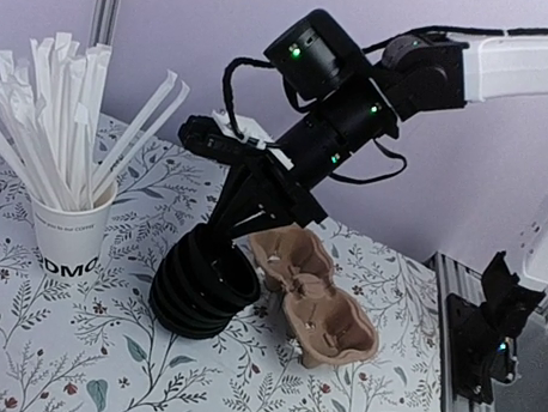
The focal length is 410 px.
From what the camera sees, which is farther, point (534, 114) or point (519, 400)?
point (534, 114)

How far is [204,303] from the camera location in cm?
35.0

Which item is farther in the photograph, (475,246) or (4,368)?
(475,246)

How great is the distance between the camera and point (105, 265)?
1.395ft

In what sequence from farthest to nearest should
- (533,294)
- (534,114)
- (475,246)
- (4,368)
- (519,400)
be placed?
(475,246) → (534,114) → (519,400) → (533,294) → (4,368)

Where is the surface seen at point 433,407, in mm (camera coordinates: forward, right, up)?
(428, 199, -238)

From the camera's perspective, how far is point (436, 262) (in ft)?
2.323

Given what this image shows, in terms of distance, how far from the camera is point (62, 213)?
316 mm

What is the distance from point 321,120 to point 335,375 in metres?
0.269

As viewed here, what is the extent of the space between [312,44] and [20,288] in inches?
14.37

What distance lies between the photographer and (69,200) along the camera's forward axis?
1.030 ft

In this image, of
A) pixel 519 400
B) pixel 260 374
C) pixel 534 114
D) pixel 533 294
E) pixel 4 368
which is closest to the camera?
pixel 4 368

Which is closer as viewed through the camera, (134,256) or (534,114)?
(134,256)

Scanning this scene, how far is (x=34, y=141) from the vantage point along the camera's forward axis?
0.257m

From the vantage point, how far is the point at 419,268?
0.660 m

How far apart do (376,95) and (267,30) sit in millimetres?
342

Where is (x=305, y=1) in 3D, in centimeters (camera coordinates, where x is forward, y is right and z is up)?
(58.5, 5.5, 31.8)

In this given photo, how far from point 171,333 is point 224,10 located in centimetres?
50.8

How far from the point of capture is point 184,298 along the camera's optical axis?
349 millimetres

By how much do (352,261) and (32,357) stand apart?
0.451m

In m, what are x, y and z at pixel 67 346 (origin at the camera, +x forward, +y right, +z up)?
(0.329, -0.190, -0.130)

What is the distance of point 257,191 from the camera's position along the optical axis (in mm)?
354

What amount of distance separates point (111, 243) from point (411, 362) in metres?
0.401
